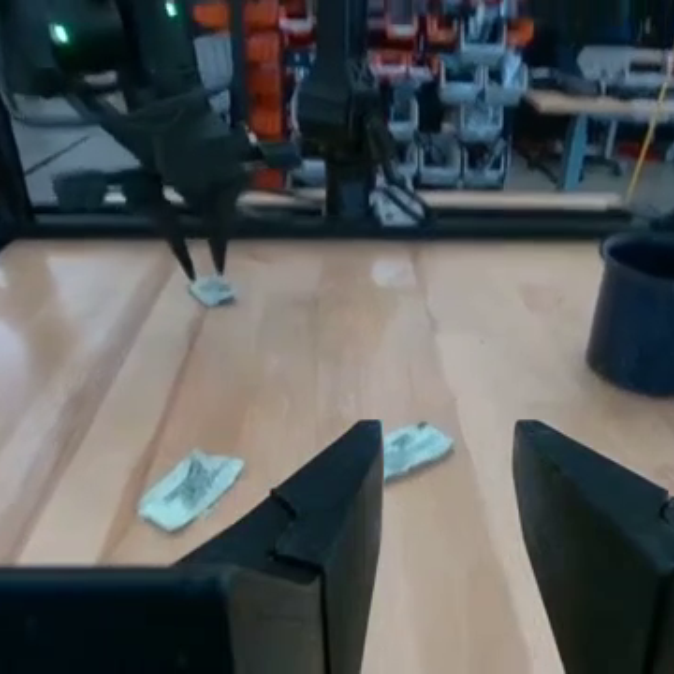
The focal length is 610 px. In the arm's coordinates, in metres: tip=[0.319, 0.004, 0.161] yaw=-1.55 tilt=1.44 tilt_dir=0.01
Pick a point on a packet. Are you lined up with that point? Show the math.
Packet: pixel (414, 446)
Where the gripper would land if lowered vertically: below the image
Offset right in the image ≈ 0.009 m
Offset up in the image ≈ 0.207 m
Image right, in the arm's axes = (cos(yaw), sin(yaw)) = (cos(-1.55), sin(-1.55)) = (0.021, -1.000)
Image up, in the arm's axes = (-sin(yaw), cos(yaw)) = (1.000, 0.021)
Move = offset right × image right + offset up × image up = 0.009 × (0.021, -1.000) + 0.207 × (1.000, 0.021) = (0.207, -0.005) m
New position = tip + move = (0.319, 0.004) + (0.207, -0.005) = (0.526, -0.001) m
Length of the move = √(0.207² + (-0.005)²) = 0.207 m
Lined up (within 0.02 m)? 0.207 ≥ 0.02, so no
